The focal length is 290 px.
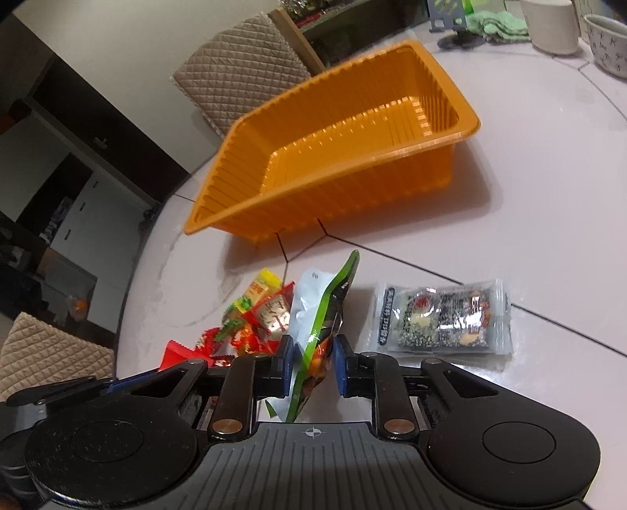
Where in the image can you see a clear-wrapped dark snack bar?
(442, 318)

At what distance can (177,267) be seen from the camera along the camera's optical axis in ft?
1.292

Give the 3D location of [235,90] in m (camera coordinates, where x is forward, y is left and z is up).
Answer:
(0.930, 0.299, 0.684)

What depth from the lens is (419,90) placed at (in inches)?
11.02

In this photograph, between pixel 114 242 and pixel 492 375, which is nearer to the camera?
pixel 492 375

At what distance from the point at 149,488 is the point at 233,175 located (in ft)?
1.137

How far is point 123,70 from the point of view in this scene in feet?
2.808

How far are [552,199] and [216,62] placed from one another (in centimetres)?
112.5

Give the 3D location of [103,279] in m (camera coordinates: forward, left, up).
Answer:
(1.898, 1.680, -0.068)

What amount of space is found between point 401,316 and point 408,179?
112mm

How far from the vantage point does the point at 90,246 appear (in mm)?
1908

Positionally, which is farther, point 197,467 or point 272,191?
point 272,191

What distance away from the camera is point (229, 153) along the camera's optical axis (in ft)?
1.123

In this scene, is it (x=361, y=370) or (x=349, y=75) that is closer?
(x=361, y=370)

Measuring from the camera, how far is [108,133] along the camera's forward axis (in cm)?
219.0

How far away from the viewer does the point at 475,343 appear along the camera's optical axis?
5.39 inches

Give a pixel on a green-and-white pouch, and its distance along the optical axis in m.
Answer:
[321, 314], 0.142 m

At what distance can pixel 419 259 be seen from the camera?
8.10 inches

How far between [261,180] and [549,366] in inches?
14.33
